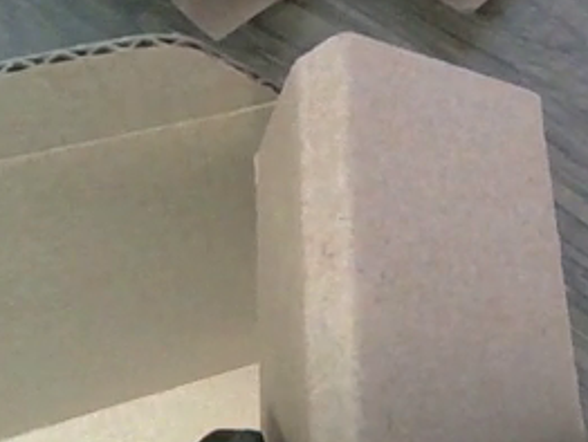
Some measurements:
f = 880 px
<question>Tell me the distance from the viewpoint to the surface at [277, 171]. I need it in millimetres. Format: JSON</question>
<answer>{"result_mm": 107}</answer>
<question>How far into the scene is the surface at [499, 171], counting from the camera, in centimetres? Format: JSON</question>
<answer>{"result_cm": 10.3}</answer>
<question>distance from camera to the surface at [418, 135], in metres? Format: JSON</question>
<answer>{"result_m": 0.099}</answer>
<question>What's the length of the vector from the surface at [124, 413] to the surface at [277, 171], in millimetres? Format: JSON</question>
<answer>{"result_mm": 201}</answer>
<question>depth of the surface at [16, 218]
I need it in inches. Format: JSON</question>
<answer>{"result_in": 4.8}</answer>
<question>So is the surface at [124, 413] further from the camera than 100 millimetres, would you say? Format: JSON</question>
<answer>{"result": true}</answer>
